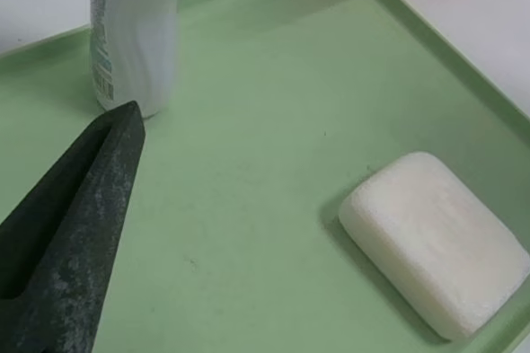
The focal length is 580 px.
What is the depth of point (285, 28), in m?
0.375
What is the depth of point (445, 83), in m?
0.381
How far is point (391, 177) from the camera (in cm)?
29.1
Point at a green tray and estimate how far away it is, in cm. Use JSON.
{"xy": [266, 349], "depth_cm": 25.3}
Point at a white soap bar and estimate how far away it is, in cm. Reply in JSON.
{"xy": [454, 260], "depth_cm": 27.1}
